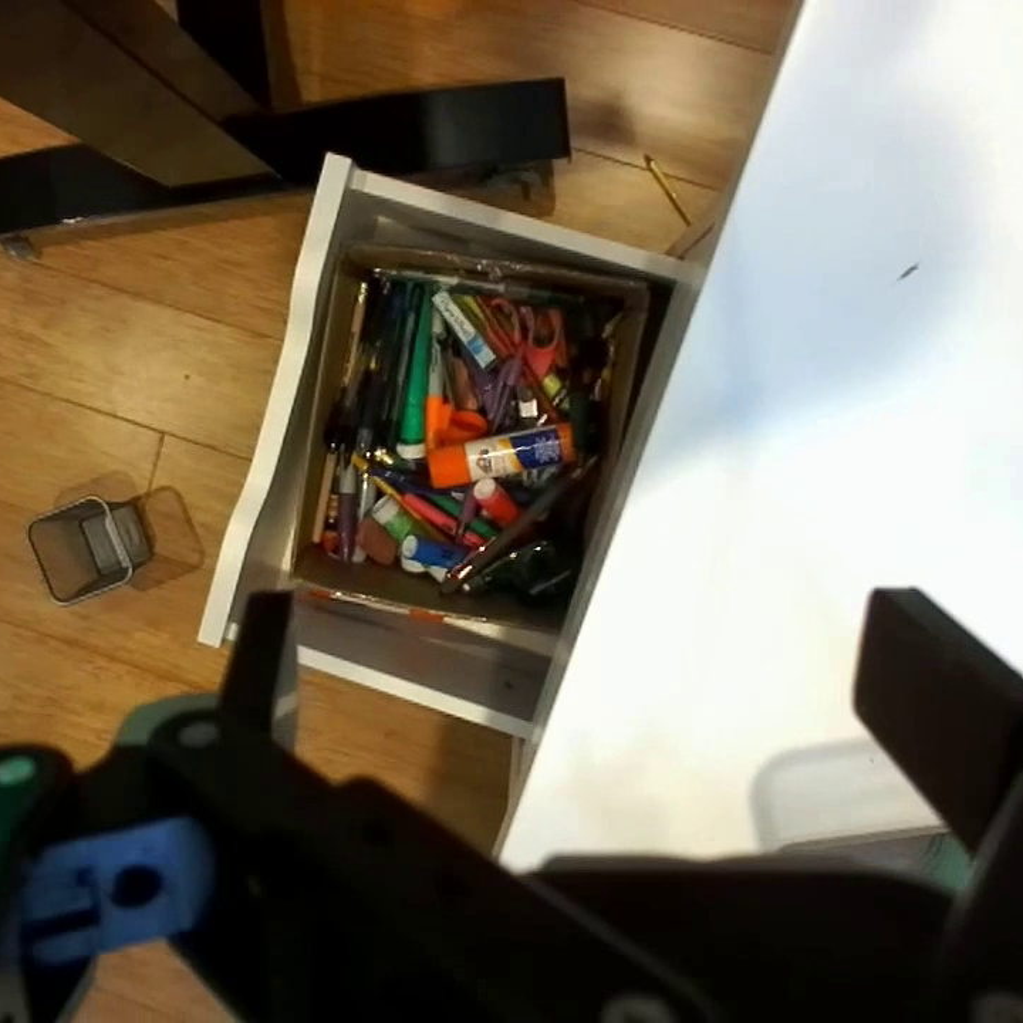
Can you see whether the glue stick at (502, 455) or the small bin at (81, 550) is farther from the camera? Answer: small bin
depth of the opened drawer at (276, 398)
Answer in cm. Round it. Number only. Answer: 69
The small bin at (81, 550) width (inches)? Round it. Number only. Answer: 5
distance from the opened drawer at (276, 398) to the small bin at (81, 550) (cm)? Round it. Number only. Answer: 55
